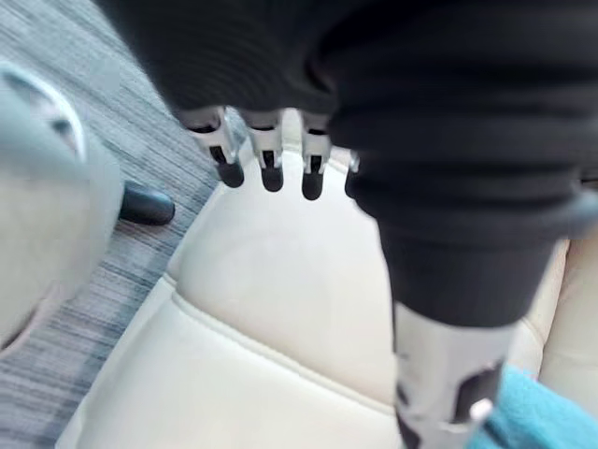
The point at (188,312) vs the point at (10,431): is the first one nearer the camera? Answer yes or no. yes
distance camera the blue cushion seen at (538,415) about 235 mm
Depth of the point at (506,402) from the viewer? about 246 mm
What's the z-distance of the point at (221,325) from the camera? about 209 mm
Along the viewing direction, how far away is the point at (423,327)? about 69 mm
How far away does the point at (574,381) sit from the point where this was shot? about 400 mm
